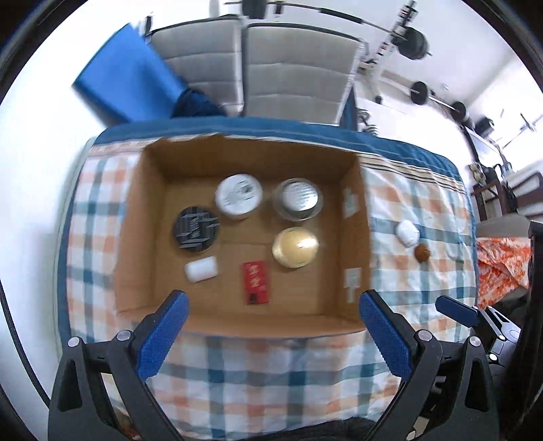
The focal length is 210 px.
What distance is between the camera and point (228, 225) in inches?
14.08

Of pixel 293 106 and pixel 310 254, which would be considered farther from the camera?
pixel 293 106

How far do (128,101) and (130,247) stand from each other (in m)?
0.559

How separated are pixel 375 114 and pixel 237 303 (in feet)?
5.943

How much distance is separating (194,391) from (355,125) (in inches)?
61.63

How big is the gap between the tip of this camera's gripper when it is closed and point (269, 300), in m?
0.217

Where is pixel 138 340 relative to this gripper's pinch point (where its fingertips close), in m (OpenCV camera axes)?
(-0.056, 0.011, -0.065)

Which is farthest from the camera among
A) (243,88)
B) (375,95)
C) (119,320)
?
(375,95)

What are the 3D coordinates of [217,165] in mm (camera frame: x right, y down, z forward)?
(-95, -112, 337)

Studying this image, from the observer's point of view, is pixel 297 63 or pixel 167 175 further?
pixel 297 63

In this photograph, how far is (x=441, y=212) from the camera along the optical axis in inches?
15.72

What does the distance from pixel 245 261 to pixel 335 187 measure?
0.217 metres

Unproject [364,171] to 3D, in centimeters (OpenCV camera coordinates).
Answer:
(19.7, -12.8, 40.5)

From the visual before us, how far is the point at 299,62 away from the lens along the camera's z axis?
542mm

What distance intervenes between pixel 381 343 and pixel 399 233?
0.367 meters

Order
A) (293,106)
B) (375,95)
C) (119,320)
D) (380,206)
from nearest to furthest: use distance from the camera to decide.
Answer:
(119,320)
(380,206)
(293,106)
(375,95)

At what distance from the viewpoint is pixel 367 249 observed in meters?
0.267

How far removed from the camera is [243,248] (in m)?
0.351

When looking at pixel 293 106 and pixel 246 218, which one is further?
pixel 293 106

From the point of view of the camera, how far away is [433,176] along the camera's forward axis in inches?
15.89

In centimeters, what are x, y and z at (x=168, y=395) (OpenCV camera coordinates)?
(-20.2, 31.8, 27.1)

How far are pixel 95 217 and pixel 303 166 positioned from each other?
444mm

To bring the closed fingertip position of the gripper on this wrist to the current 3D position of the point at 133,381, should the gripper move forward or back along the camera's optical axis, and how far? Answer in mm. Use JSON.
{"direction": "back", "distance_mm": 87}

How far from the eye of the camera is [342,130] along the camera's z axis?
42.3cm

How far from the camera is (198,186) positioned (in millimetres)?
366

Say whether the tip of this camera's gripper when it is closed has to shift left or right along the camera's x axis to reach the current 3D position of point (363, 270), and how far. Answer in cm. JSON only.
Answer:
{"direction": "right", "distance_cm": 12.7}

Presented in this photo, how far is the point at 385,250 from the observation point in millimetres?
372
